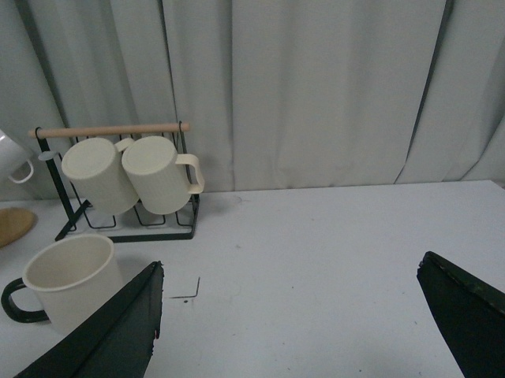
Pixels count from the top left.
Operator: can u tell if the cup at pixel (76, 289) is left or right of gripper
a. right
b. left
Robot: b.
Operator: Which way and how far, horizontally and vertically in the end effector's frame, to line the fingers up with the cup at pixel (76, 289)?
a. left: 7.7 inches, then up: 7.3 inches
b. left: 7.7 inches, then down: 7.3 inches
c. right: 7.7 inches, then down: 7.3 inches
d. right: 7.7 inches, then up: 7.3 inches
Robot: b.
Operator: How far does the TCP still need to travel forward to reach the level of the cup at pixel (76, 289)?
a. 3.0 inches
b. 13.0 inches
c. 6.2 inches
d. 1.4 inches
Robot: c.
